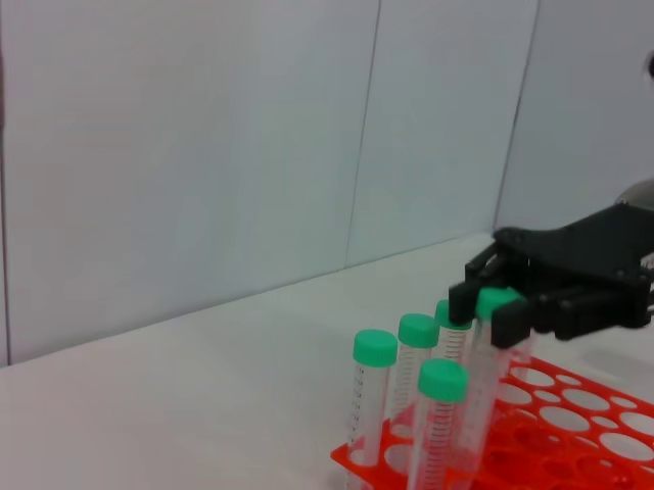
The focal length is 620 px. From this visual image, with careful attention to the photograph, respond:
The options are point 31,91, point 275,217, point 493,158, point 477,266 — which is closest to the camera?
point 477,266

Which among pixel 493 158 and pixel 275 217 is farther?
pixel 493 158

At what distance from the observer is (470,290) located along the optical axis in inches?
13.08

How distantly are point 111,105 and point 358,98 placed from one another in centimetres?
28.9

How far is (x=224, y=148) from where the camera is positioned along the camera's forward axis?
55.0 cm

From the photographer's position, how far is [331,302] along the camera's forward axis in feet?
2.122

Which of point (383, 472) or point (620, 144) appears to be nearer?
point (383, 472)

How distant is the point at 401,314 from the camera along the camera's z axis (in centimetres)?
63.6

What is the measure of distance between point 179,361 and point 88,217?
13.1cm

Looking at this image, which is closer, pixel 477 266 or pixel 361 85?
pixel 477 266

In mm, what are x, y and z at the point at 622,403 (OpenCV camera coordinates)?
(197, 102, 410)

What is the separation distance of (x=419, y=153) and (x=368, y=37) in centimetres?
19.1

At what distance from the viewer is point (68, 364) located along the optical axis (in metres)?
0.467

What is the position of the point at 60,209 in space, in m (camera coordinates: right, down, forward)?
(-0.188, -0.028, 0.455)

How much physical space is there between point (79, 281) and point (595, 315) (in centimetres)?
36.8

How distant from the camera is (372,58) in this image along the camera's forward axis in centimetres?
66.4

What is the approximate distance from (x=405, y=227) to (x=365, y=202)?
0.108 m

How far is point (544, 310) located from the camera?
297 mm

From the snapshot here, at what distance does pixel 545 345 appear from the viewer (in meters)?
0.608

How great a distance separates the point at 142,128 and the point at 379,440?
1.002ft

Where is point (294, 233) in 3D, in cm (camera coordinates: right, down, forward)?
(-2.7, -1.5, 66.0)

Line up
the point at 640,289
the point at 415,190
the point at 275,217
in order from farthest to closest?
the point at 415,190, the point at 275,217, the point at 640,289

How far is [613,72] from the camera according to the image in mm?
870
